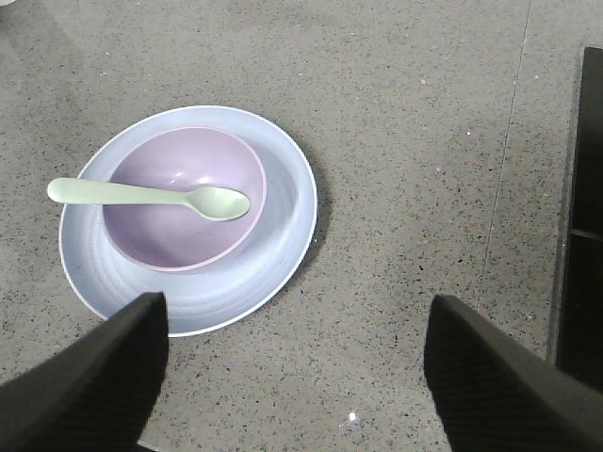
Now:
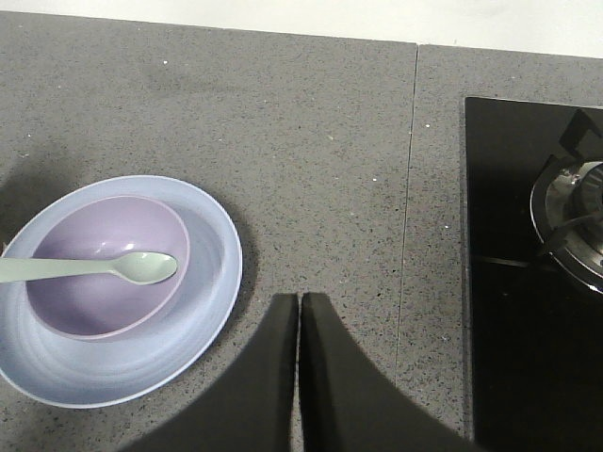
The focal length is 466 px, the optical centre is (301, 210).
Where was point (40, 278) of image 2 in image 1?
[115, 203]
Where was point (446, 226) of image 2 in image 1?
[545, 194]
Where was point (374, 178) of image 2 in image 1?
[468, 131]
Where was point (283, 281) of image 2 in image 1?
[356, 233]
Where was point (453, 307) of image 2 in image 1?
[543, 284]
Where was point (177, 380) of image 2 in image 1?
[243, 320]
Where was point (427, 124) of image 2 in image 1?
[536, 75]
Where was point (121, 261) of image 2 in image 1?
[194, 194]
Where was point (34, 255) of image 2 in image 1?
[110, 179]
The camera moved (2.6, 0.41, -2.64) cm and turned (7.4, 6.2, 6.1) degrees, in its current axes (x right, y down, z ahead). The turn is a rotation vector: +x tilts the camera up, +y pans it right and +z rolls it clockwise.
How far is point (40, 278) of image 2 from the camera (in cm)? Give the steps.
Same point in image 1: (115, 203)
Lens distortion: small
Without the rotation = (115, 203) rotated by (-7.4, -6.2, -6.1) degrees = (55, 288)
Shift in x = 55 - 40 = 15 px
Pixels from centre = 55 - 301 = -246 px
Depth = (focal length · move right - pixels from centre · move ahead) / shift = (466 · 2.6 - (-246) · (-2.64)) / 15 = (1211.6 - 649.44) / 15 = 562.16 / 15 = 37.5 cm
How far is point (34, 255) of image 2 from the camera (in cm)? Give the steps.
Same point in image 1: (110, 179)
Lens distortion: small
Without the rotation = (110, 179) rotated by (-7.4, -6.2, -6.1) degrees = (48, 264)
Shift in x = 48 - 34 = 14 px
Pixels from centre = 48 - 301 = -253 px
Depth = (focal length · move right - pixels from centre · move ahead) / shift = (466 · 2.6 - (-253) · (-2.64)) / 14 = (1211.6 - 667.92) / 14 = 543.68 / 14 = 38.8 cm
